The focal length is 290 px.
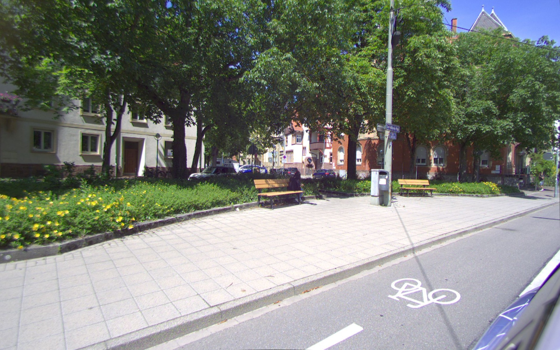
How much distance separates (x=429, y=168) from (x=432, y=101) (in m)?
24.0

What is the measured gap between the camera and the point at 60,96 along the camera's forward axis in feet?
57.1

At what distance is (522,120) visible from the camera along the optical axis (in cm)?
1702

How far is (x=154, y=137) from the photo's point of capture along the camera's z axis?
2699 centimetres

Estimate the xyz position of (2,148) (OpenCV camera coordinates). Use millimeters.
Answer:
(-17903, -1470, 18907)

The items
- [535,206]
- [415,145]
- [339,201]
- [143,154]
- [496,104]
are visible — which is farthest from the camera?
[415,145]

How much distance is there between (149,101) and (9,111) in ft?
46.6

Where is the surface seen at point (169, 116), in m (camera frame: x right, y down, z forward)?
(-4.18, -2.08, 11.28)

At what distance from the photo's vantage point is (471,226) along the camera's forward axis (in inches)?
300

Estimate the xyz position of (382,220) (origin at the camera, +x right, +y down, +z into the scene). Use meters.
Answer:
(2.83, 1.26, 7.71)

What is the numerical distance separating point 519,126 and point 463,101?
3.62m

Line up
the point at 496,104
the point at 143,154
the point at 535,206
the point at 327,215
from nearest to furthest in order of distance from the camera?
the point at 327,215
the point at 535,206
the point at 496,104
the point at 143,154

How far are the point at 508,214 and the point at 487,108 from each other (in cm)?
1325

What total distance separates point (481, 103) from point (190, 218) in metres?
20.1

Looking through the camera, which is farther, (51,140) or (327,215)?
(51,140)

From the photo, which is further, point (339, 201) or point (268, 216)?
point (339, 201)

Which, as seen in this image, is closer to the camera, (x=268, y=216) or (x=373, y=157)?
(x=268, y=216)

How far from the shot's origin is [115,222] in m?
5.17

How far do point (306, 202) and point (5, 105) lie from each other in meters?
21.4

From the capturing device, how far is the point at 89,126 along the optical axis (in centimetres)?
2302

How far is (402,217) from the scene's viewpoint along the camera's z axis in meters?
8.43

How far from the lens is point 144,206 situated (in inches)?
235

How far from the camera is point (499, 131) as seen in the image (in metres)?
18.4
